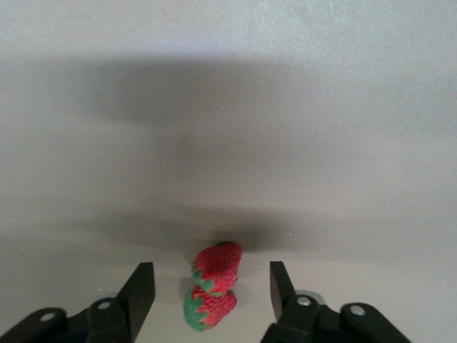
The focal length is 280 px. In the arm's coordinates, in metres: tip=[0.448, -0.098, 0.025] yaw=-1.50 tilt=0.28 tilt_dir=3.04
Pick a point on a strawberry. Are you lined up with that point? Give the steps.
Strawberry: at (205, 310)
Spot straight below the gripper: (213, 260)
Gap right in the picture ≈ -0.007 m
Gap up in the picture ≈ -0.036 m
Picture right, in the arm's axes = (cos(yaw), sin(yaw)) = (cos(-1.50), sin(-1.50)) = (0.071, -0.997)
Picture up, in the arm's axes = (-sin(yaw), cos(yaw)) = (0.997, 0.071)
Move = gap right × picture right + gap up × picture up = -0.007 × (0.071, -0.997) + (-0.036) × (0.997, 0.071) = (-0.036, 0.004) m
Goal = tip + move = (0.448, -0.098) + (-0.036, 0.004) = (0.412, -0.094) m
Length of the move = √((-0.036)² + 0.004²) = 0.036 m
Lined up (within 0.02 m)? 0.036 ≥ 0.02, so no
